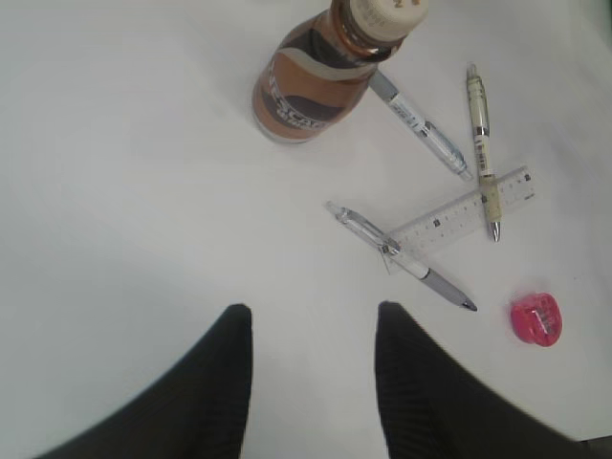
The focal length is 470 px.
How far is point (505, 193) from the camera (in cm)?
39.4
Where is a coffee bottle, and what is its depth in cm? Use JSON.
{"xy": [313, 81], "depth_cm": 24.9}
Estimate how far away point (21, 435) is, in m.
0.275
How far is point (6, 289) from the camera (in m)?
0.279
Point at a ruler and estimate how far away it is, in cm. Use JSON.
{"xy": [460, 217], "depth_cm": 37.7}
